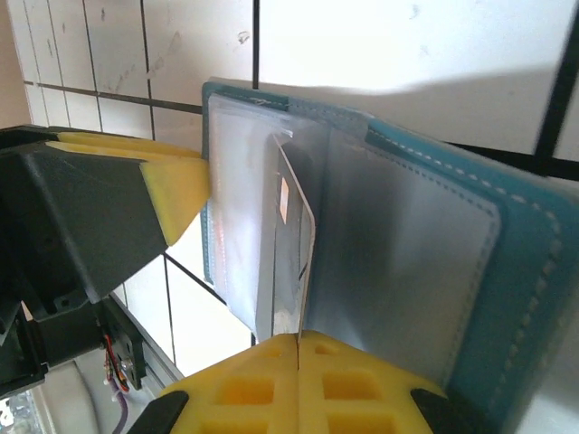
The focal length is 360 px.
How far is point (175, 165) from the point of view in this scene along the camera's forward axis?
14.1 cm

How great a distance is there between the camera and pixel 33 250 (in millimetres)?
126

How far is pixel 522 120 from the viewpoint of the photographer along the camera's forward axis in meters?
0.077

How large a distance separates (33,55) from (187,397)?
489 millimetres

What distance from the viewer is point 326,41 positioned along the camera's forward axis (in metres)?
0.110

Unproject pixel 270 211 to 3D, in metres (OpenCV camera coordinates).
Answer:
(-0.007, -0.004, 0.137)

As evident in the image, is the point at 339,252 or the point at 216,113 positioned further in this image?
the point at 216,113

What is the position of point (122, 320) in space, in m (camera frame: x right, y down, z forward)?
(-0.164, 0.098, 0.350)

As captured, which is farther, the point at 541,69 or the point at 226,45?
the point at 226,45

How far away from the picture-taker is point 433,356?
3.70 inches

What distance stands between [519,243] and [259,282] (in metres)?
0.104

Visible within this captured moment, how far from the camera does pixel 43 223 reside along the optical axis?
124 millimetres

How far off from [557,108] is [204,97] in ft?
0.436

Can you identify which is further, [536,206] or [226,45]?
[226,45]

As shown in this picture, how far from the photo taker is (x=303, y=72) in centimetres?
12.0

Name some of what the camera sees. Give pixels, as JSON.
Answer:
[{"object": "thin credit card", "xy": [305, 240]}]

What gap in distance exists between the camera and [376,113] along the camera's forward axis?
10.3 cm

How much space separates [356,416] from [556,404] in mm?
60
